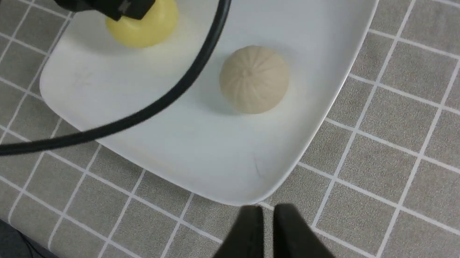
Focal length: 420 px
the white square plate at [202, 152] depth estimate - 0.340 metres.
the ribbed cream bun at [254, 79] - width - 0.054 metres.
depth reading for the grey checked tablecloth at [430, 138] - 0.305 metres.
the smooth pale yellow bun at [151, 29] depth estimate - 0.340 metres.
